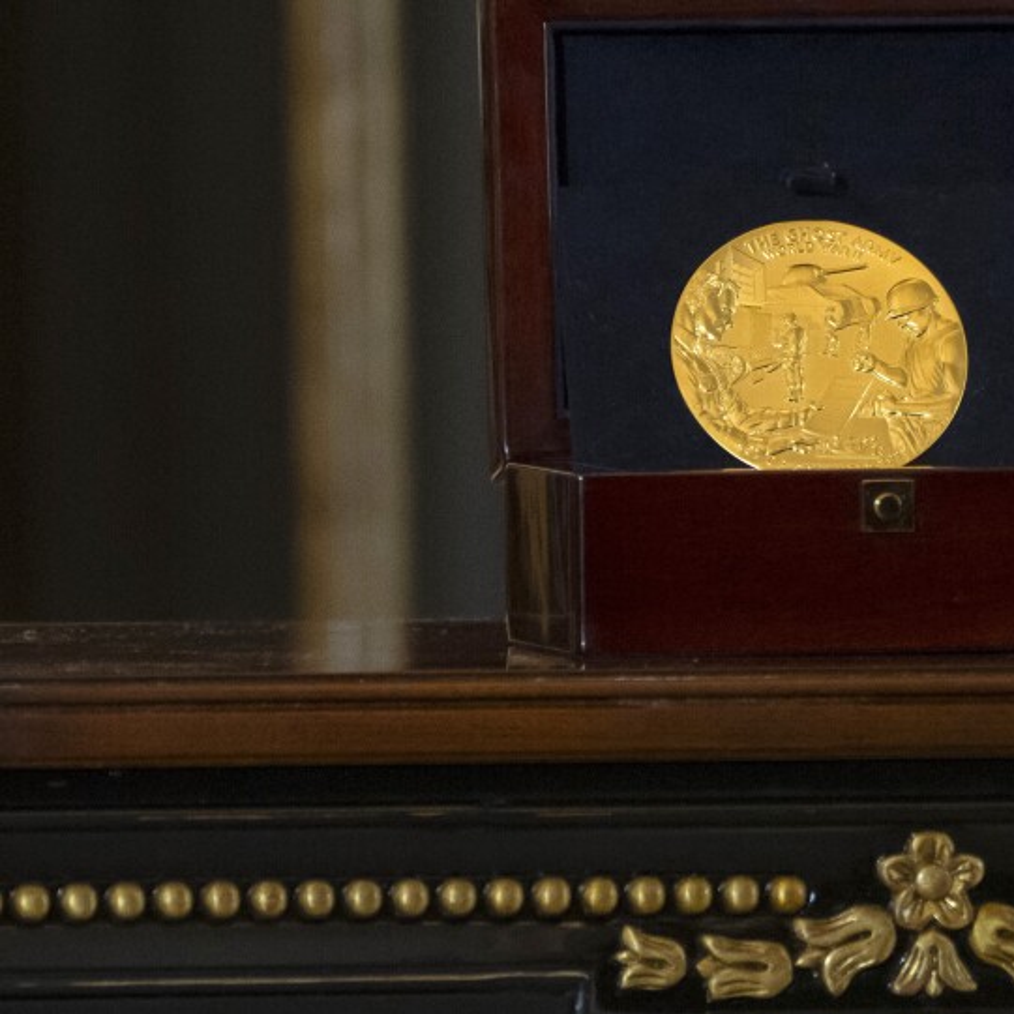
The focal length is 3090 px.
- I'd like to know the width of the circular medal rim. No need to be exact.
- About 8 cm, judging by the image.
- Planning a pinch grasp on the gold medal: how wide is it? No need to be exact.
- It's about 8 cm across.
